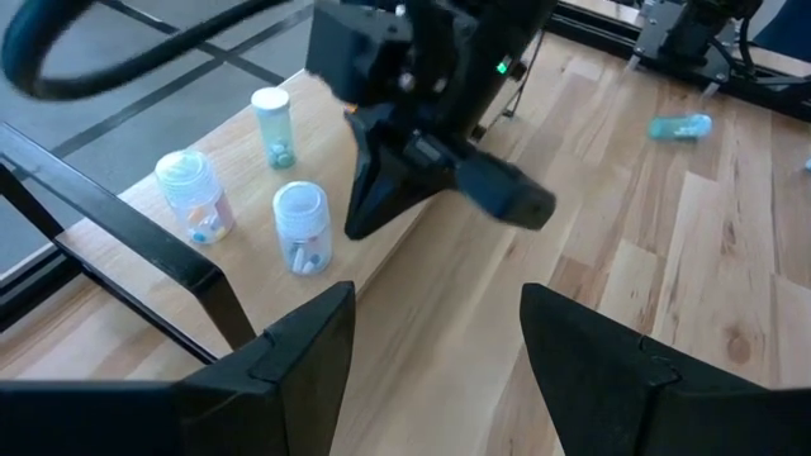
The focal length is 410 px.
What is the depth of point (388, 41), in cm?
19.2
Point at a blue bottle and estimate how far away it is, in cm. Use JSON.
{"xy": [691, 127], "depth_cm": 47.2}
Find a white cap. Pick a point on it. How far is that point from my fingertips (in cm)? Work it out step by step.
Where the fingertips would meet: pixel (446, 303), depth ≈ 11.0 cm
White cap: pixel (299, 200), depth ≈ 23.6 cm
Forward = object depth - fingertip depth = 23.6 - 11.0 = 12.6 cm
Right of the fingertips ≈ -7.2 cm
Down from the fingertips ≈ -3.7 cm
Straight-line distance = sqrt(forward^2 + right^2 + down^2) = sqrt(12.6^2 + (-7.2)^2 + (-3.7)^2) = 15.0 cm
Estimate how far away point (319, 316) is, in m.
0.08
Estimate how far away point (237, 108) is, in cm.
177.2
